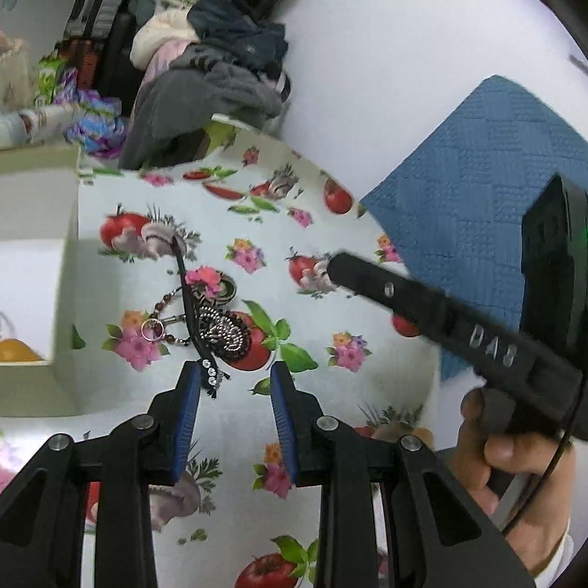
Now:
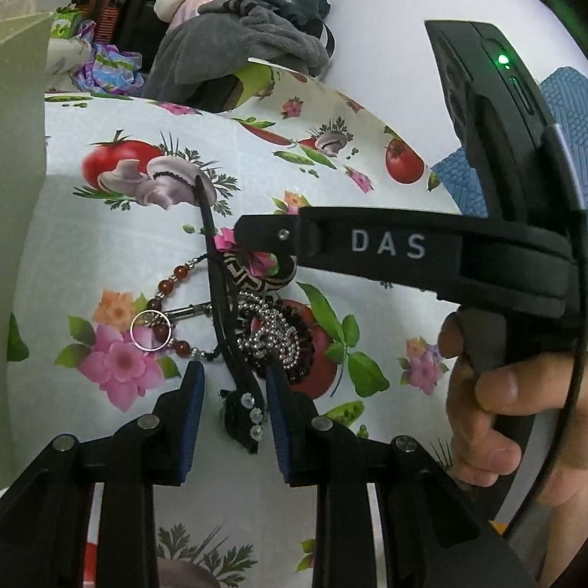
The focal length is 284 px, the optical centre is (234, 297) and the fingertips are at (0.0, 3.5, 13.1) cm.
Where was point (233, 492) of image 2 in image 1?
[203, 422]
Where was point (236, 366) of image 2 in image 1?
[201, 349]
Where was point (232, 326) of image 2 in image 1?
[197, 327]
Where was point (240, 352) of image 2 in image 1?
[203, 340]
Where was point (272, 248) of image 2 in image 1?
[221, 280]
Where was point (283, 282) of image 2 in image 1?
[226, 299]
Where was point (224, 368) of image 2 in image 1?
[194, 349]
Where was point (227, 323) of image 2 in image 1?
[195, 325]
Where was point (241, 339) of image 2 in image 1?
[203, 333]
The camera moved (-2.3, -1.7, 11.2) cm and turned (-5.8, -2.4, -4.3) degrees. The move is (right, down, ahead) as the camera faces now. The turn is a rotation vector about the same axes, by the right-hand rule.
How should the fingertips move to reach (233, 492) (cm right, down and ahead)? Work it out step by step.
Same point in image 1: (203, 422)
Lens distortion: too large to triangulate
Estimated depth ≈ 11.4 cm
Right of the camera ≈ -0.1 cm
Down from the camera ≈ 9.5 cm
Offset = (right, down, depth) − fingertips = (-0.1, 9.5, 11.4) − (0.0, 3.5, 13.1) = (-0.1, 6.0, -1.7) cm
Between the fingers? no
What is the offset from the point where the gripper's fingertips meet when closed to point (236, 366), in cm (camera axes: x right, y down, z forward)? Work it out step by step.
Same point in image 1: (201, 349)
Lens distortion: small
With the camera's turn undone = (201, 349) rotated by (5.8, 2.4, 4.3) degrees = (211, 317)
Shift in y = 317 − 366 = -49 px
Pixels from centre = 317 − 297 = 20 px
Depth = (focal length × move down − pixels from centre × move ahead) / shift = (284 × (-1.7) − 20 × 11.2) / (-49) = (-482.8 − 224) / (-49) = -706.8 / (-49) = 14.4 cm
Right of the camera = (x − centre x) × depth / focal length = (236 − 234) × 14.4 / 284 = 0.1 cm
Down from the camera = (y − centre y) × depth / focal length = (366 − 297) × 14.4 / 284 = 3.5 cm
Offset = (right, down, depth) − fingertips = (0.1, 3.5, 14.4) − (0.0, 3.5, 13.1) = (0.1, 0.0, 1.3) cm
Between the fingers? maybe
